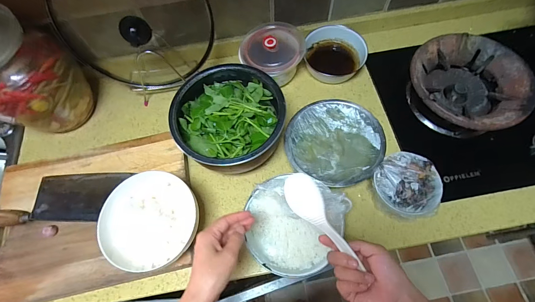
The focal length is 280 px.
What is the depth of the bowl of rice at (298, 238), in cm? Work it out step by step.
Opposite edges: (244, 209), (350, 209)
Actual size ≈ 20.6 cm
Apparent size = 350 - 244 = 106 px
Distance = focal length · actual size / apparent size = 280 · 20.6 / 106 = 54.4 cm
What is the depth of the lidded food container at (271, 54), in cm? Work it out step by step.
Opposite edges: (244, 37), (297, 69)
Actual size ≈ 15.6 cm
Apparent size = √((297 - 244)² + (69 - 37)²) = 62 px
Distance = focal length · actual size / apparent size = 280 · 15.6 / 62 = 70.5 cm
